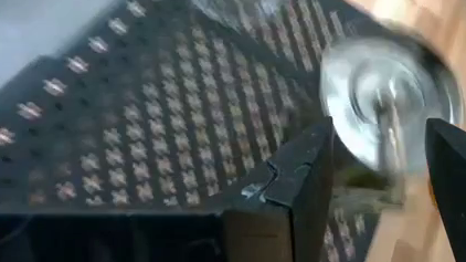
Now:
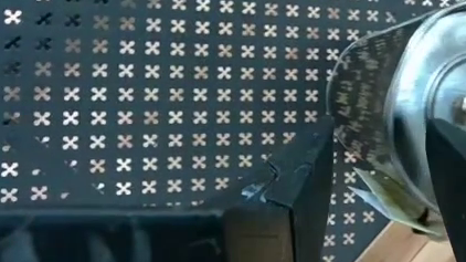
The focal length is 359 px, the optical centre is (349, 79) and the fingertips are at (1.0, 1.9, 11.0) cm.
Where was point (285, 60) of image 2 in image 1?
[236, 137]
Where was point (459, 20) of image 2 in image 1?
[355, 46]
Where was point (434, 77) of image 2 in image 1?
[350, 85]
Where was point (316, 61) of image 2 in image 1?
[261, 129]
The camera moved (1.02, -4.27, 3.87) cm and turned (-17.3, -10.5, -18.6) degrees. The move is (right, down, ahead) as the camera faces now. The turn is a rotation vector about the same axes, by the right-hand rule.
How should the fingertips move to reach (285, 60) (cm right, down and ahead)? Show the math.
Match in image 1: (236, 137)
Lens distortion: small
Corrected for the turn = (236, 137) rotated by (17.3, 10.5, 18.6) degrees = (309, 2)
Disparity in y = 2 - 60 = -58 px
Pixels from centre = 2 - 79 = -77 px
Depth = (focal length × move down - pixels from centre × move ahead) / disparity = (359 × (-4.27) - (-77) × 3.87) / (-58) = (-1532.93 - (-297.99)) / (-58) = -1234.94 / (-58) = 21.3 cm
Right of the camera = (x - centre x) × depth / focal length = (285 - 349) × 21.3 / 359 = -3.8 cm
Down from the camera = (y - centre y) × depth / focal length = (60 - 79) × 21.3 / 359 = -1.1 cm
From the fingertips = (right, down, depth) - fingertips = (-3.8, -1.1, 21.3) - (1.0, 1.9, 11.0) = (-4.8, -3.0, 10.3) cm
If I closed now, would that point be between the fingertips? no
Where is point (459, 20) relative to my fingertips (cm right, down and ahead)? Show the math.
Match in image 1: (355, 46)
Lens distortion: small
Corrected for the turn = (355, 46) rotated by (17.3, 10.5, 18.6) degrees = (454, -55)
Disparity in y = -55 - 20 = -75 px
Pixels from centre = -55 - 79 = -134 px
Depth = (focal length × move down - pixels from centre × move ahead) / disparity = (359 × (-4.27) - (-134) × 3.87) / (-75) = (-1532.93 - (-518.58)) / (-75) = -1014.35 / (-75) = 13.5 cm
Right of the camera = (x - centre x) × depth / focal length = (459 - 349) × 13.5 / 359 = 4.1 cm
Down from the camera = (y - centre y) × depth / focal length = (20 - 79) × 13.5 / 359 = -2.2 cm
From the fingertips = (right, down, depth) - fingertips = (4.1, -2.2, 13.5) - (1.0, 1.9, 11.0) = (3.1, -4.1, 2.5) cm
If I closed now, would that point be between the fingertips? no
